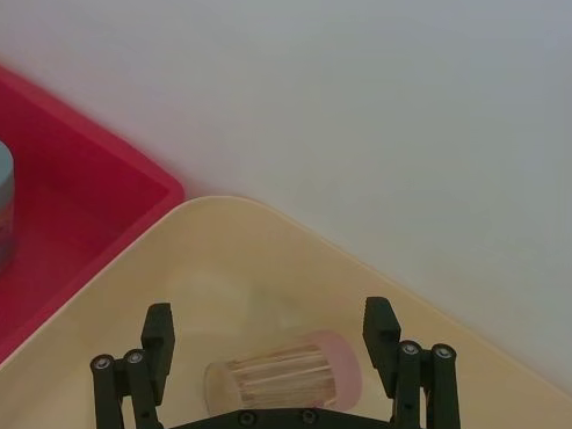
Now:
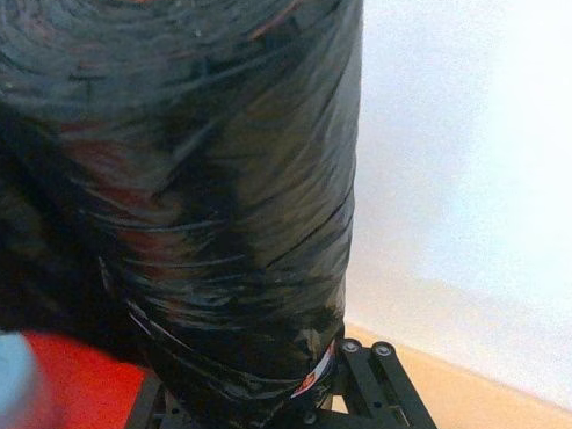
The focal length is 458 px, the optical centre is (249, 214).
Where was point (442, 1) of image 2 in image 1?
out of view
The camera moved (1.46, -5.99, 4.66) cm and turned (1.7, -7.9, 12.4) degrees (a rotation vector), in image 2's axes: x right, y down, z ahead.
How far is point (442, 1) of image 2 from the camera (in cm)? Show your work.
Match in image 1: out of view, so can't triangulate
Estimated depth: about 12.1 cm
